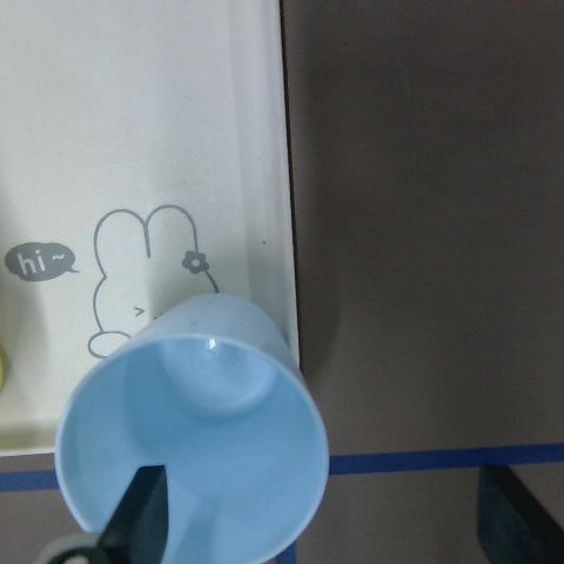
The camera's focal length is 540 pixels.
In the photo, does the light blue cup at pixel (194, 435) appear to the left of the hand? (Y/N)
Y
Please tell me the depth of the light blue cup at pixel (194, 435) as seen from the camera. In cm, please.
22.0 centimetres
